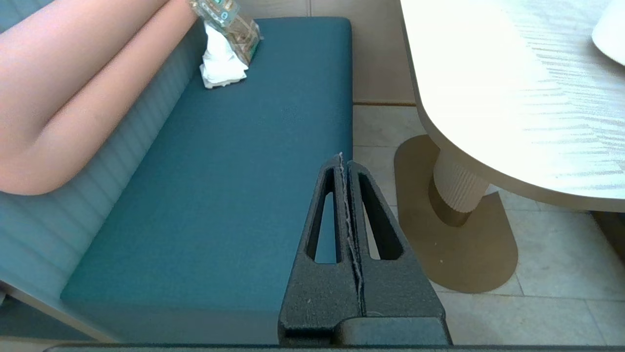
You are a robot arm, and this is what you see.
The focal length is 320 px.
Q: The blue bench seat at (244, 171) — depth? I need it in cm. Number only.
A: 76.0
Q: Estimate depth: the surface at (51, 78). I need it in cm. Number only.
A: 52.2
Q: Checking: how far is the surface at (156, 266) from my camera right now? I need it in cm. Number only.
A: 61.8
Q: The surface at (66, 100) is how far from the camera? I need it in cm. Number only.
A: 55.9
